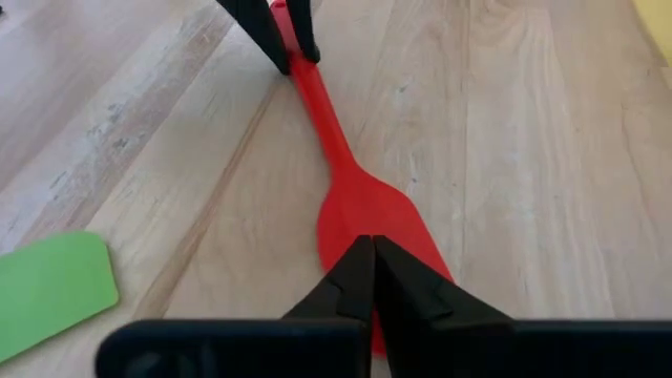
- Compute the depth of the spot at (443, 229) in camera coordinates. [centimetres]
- Approximately 12.4 cm.
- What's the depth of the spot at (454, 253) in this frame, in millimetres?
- Estimated at 119 mm.
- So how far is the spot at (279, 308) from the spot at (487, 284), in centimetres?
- Looks like 7.1 cm.
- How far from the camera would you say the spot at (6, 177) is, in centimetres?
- It's roughly 13.8 cm from the lens.
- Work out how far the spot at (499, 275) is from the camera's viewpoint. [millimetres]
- About 117 mm.
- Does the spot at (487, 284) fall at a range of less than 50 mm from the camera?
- no
